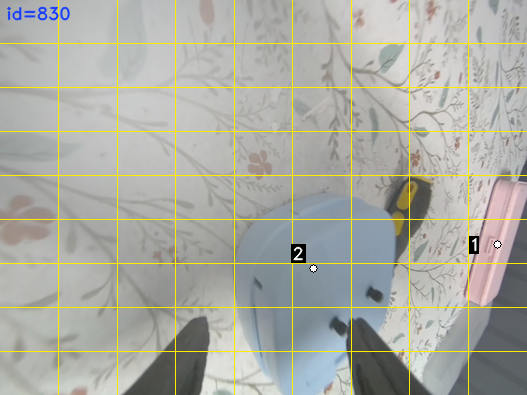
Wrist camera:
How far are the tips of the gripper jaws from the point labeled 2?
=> 2.7 cm
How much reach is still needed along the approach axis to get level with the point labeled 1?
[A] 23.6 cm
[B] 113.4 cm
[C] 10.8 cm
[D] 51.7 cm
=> A
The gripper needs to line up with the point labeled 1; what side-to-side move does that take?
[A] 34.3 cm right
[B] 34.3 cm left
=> A
